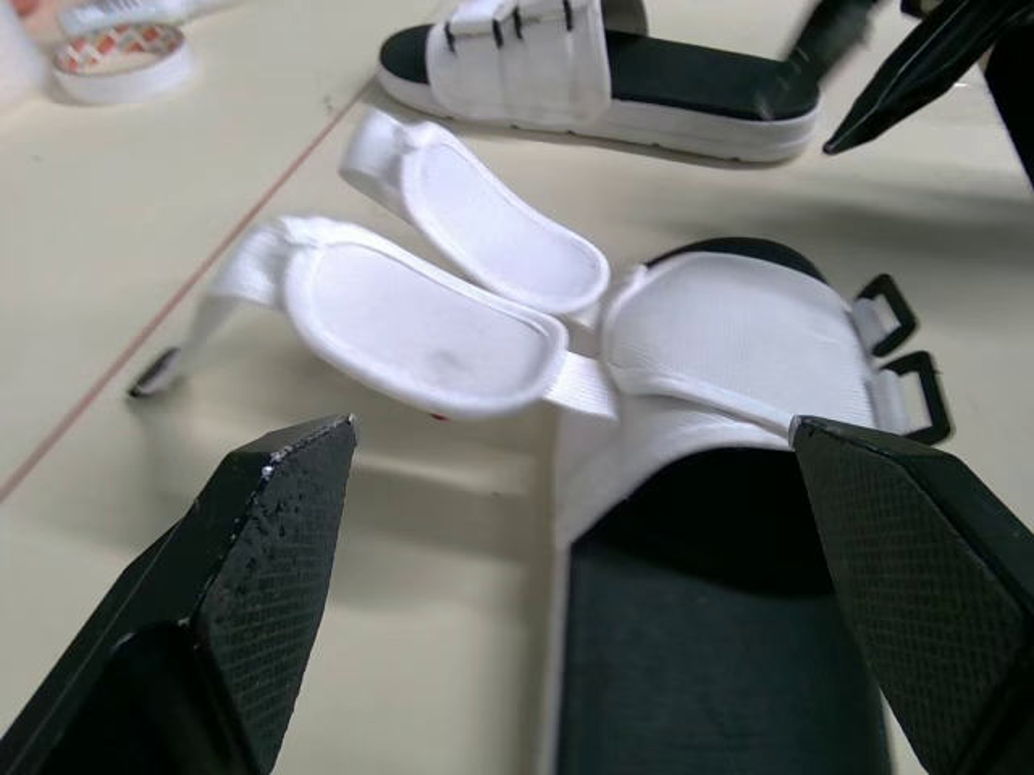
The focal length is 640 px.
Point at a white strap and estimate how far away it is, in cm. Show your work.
Position in the image: (414, 168)
Opposite edges: (360, 127), (587, 306)
Apparent span = sqrt((587 - 360)^2 + (306 - 127)^2) = 289 px
Physical span ≈ 9.6 cm
Depth = focal length * physical span / apparent span = 640 * 9.6 / 289 = 21.3 cm
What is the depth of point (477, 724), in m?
0.162
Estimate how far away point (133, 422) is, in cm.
23.9
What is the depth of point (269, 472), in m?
0.071
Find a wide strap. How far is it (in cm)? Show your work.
Position in the image: (508, 60)
Opposite edges: (427, 63), (608, 63)
Apparent span = 608 - 427 = 181 px
Physical span ≈ 10.3 cm
Depth = focal length * physical span / apparent span = 640 * 10.3 / 181 = 36.4 cm
